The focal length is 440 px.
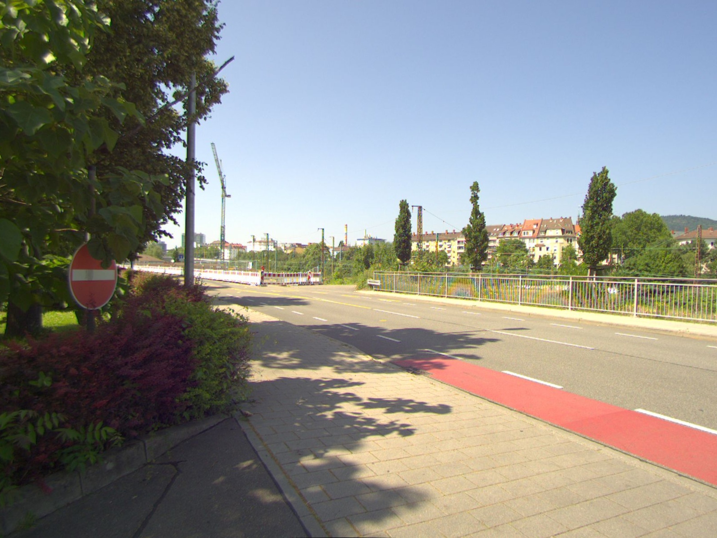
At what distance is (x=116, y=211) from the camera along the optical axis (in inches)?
147

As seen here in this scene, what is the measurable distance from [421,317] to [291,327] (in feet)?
16.1

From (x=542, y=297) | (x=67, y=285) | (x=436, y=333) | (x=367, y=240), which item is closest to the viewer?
(x=67, y=285)

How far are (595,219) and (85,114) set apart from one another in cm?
1928

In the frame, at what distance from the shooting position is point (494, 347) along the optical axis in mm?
8734

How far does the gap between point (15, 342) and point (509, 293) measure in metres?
21.1

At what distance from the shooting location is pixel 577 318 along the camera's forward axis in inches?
582

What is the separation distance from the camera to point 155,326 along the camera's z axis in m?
3.29

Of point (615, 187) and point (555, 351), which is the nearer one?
point (555, 351)

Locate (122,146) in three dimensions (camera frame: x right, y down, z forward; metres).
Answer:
(-3.80, -1.89, 6.98)

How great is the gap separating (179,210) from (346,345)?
3715mm

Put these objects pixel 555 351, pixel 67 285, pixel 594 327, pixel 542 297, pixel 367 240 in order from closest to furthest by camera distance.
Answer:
pixel 67 285 → pixel 555 351 → pixel 594 327 → pixel 542 297 → pixel 367 240

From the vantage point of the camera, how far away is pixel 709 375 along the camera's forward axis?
6.68 metres

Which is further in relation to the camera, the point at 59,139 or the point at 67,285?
the point at 67,285

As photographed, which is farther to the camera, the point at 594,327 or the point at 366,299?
the point at 366,299

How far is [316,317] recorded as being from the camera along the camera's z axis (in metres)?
13.0

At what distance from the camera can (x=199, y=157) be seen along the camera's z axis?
25.8ft

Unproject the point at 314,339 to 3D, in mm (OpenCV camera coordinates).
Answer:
(-844, 1297, 8445)

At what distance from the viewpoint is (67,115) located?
9.23 ft

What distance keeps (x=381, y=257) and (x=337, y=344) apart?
36.4m

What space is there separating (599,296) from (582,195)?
4150mm

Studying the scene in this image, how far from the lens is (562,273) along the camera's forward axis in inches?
758

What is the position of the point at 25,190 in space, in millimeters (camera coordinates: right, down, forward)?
(-2529, -569, 3273)
